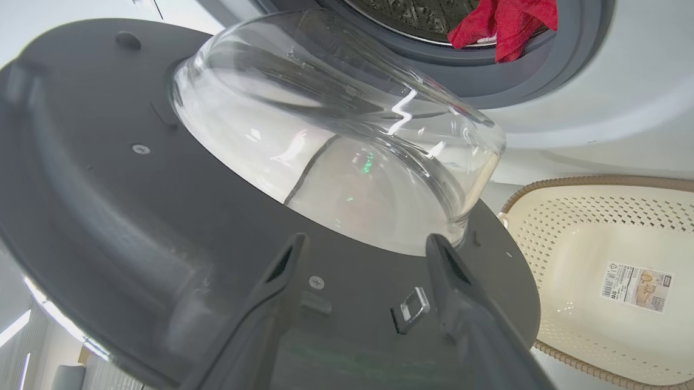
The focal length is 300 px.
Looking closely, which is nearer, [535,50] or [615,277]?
[535,50]

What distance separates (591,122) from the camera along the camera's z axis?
0.947 ft

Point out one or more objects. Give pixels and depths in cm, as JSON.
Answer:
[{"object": "basket", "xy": [608, 182], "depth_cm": 36.2}]

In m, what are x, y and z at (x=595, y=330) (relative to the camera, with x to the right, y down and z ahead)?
(0.382, 0.209, 0.435)

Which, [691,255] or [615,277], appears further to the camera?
[615,277]

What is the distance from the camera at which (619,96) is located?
234 mm

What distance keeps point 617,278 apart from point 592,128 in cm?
29.0

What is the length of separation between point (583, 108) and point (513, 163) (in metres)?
0.23

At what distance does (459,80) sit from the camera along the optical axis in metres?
0.38

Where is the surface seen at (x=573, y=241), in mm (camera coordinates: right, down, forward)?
(368, 76, 468)

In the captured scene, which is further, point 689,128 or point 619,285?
point 619,285

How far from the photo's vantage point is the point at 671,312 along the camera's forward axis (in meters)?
0.36

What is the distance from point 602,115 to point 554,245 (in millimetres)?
264

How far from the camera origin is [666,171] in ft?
0.97

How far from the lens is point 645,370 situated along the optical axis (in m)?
0.35

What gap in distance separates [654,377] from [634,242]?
0.19 metres

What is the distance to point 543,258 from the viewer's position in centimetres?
46.2

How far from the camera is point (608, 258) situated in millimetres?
457
